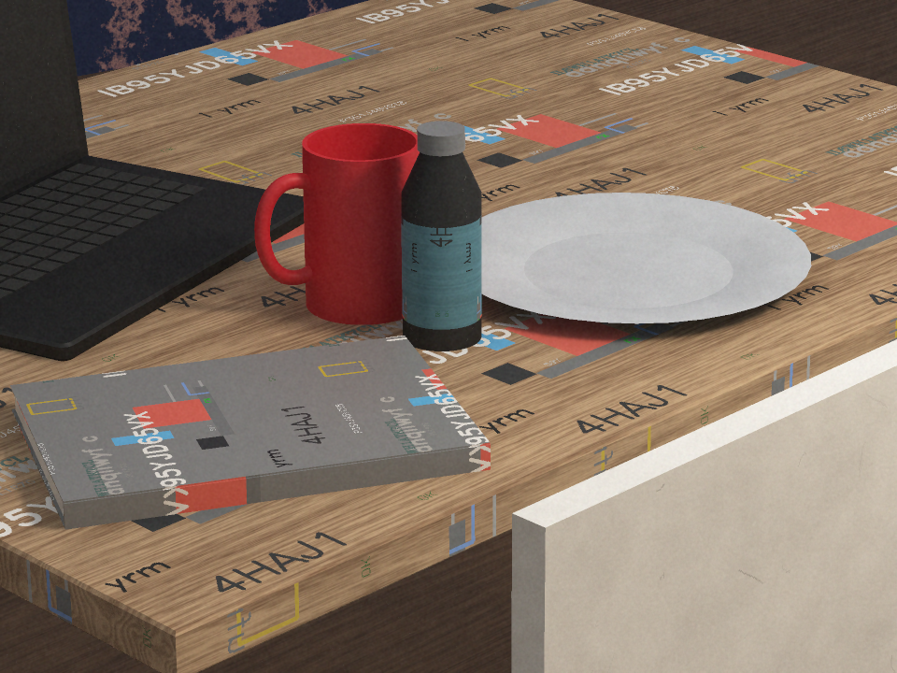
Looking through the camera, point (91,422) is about 1.72 metres away.
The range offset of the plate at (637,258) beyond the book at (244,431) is 0.29 metres.
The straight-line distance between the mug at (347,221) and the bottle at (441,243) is 0.08 metres.
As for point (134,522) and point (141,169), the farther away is point (141,169).
